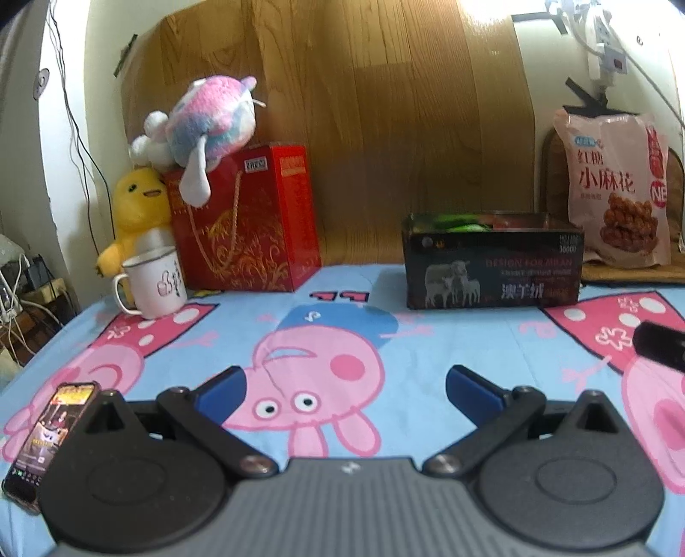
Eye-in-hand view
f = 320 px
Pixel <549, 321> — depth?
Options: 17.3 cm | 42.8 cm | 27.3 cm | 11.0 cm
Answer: 27.3 cm
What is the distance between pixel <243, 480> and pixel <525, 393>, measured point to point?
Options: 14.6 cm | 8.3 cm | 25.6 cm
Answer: 8.3 cm
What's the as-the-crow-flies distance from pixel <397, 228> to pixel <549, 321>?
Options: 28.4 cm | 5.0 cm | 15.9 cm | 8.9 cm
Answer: 28.4 cm
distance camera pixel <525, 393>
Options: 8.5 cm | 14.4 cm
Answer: 8.5 cm
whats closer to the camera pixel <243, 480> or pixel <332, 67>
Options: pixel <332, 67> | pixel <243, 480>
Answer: pixel <243, 480>
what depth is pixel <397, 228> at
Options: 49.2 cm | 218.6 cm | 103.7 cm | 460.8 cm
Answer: 49.2 cm
